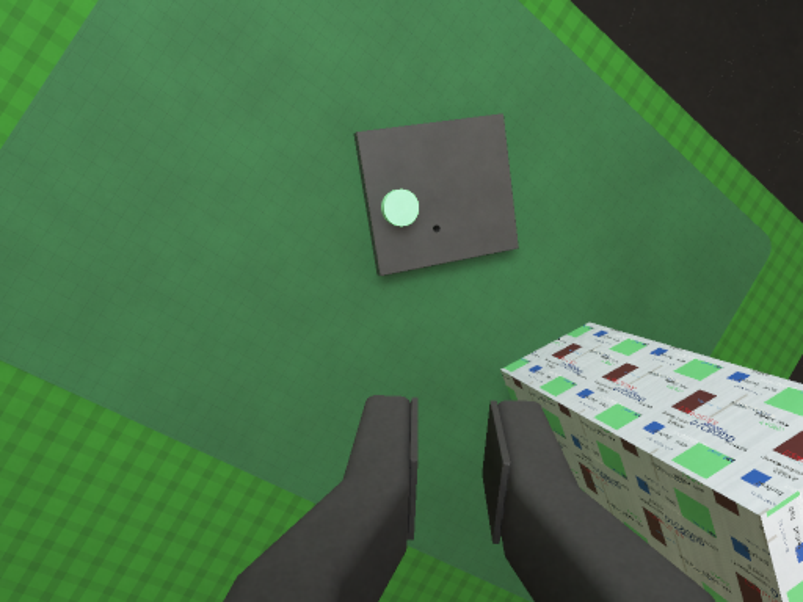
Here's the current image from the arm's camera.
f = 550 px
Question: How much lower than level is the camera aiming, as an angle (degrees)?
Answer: 71

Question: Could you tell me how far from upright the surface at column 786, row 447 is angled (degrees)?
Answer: 0

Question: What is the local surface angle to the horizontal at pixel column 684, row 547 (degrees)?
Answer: 90

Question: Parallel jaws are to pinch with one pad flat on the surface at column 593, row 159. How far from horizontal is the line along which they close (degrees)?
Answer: 90

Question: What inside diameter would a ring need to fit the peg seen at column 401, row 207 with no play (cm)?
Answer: 2

